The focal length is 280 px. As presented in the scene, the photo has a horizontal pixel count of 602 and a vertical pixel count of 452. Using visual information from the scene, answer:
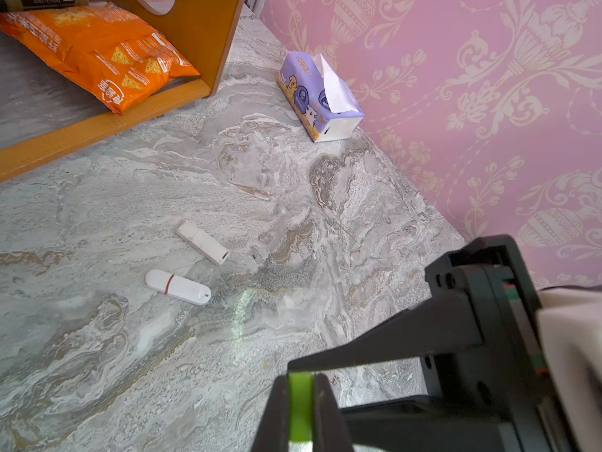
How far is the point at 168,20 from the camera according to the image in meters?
0.347

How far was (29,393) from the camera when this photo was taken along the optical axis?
0.187 metres

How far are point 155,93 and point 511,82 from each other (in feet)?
1.830

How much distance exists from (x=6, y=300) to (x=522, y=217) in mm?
770

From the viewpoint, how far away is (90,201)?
26.2 cm

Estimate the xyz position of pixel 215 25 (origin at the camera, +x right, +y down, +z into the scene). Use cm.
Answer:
(-9.8, -21.5, 32.3)

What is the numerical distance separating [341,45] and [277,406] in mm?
652

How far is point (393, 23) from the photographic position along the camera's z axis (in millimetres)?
522

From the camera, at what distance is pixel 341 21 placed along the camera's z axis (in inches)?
22.22

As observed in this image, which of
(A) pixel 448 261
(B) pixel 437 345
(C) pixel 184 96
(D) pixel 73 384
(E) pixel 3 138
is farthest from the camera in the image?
(C) pixel 184 96

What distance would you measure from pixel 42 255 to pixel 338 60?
593 mm

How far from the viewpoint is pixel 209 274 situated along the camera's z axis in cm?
28.5

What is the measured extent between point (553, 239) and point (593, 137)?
19.5 cm

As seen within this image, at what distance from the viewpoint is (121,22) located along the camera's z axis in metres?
0.309

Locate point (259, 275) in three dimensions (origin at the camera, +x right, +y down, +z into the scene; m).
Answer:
(-0.047, 0.052, 0.313)

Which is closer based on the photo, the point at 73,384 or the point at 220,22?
the point at 73,384

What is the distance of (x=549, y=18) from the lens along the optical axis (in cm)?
42.1

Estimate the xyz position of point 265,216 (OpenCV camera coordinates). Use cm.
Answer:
(-4.5, -1.1, 35.5)

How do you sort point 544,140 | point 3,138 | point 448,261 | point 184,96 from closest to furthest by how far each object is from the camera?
point 448,261 < point 3,138 < point 184,96 < point 544,140

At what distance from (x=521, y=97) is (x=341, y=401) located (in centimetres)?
54.2

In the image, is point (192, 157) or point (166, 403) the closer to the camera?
point (166, 403)

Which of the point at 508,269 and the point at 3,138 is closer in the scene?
the point at 508,269

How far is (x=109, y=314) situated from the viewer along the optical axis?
229mm
